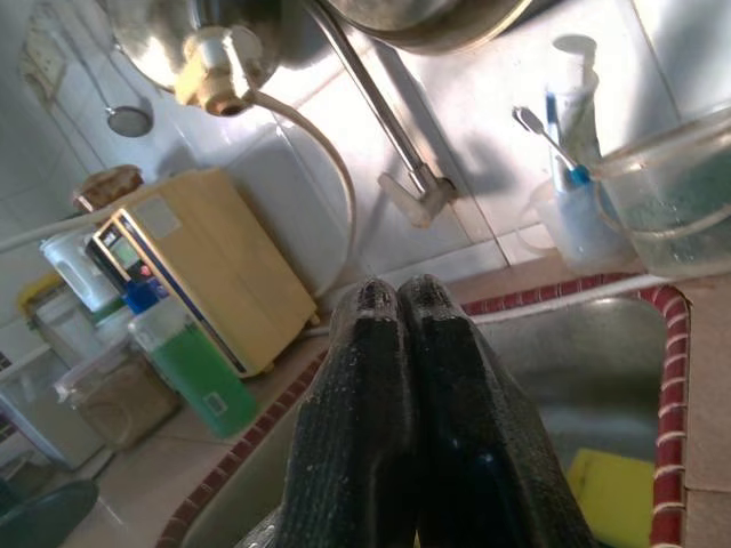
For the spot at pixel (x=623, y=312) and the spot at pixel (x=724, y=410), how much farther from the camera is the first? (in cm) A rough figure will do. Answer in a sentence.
The spot at pixel (x=623, y=312) is 14 cm farther back.
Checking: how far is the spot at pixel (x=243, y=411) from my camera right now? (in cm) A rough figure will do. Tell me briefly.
53 cm from the camera.
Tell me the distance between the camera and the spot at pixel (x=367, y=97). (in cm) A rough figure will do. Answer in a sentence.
Its depth is about 46 cm.
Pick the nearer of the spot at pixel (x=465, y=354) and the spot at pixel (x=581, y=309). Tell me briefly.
The spot at pixel (x=465, y=354), by the look of it.
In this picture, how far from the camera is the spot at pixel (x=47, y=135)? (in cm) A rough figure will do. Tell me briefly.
About 90 cm.
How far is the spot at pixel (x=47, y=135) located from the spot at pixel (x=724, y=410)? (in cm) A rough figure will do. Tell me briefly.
approx 110 cm
